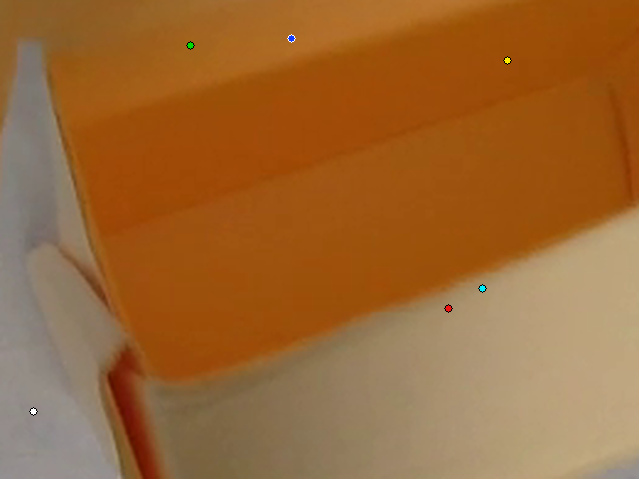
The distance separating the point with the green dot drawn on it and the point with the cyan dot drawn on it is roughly 2.0 inches.
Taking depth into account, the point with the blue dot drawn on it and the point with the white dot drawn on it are 4.3 inches apart.
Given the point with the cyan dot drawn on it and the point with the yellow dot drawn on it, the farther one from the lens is the point with the yellow dot drawn on it.
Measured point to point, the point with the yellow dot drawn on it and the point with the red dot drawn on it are 4.0 inches apart.
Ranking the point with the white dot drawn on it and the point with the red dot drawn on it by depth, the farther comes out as the point with the white dot drawn on it.
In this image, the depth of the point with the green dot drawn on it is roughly 5.3 inches.
